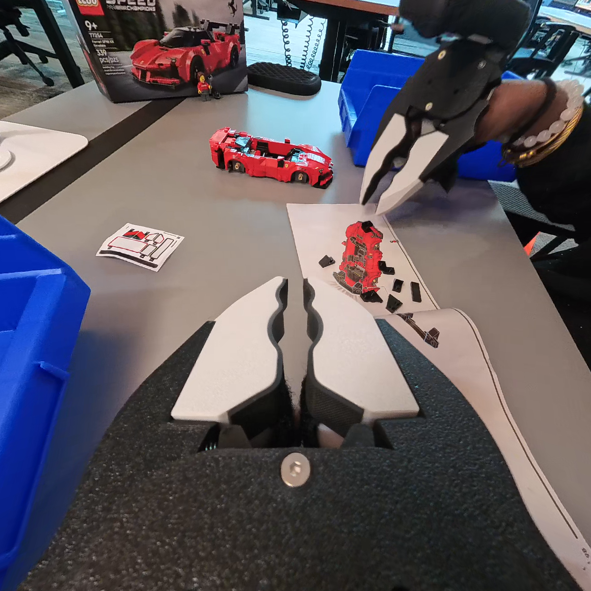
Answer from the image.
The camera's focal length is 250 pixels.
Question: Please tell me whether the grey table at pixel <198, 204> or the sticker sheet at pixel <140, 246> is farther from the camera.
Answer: the grey table

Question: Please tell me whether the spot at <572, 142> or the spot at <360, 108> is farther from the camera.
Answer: the spot at <360, 108>

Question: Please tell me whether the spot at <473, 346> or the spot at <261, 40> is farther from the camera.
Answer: the spot at <261, 40>

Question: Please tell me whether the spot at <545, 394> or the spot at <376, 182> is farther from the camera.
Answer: the spot at <376, 182>

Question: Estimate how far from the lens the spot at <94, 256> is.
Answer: 24.1 centimeters

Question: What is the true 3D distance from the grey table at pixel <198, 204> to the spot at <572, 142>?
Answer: 40.4 centimeters

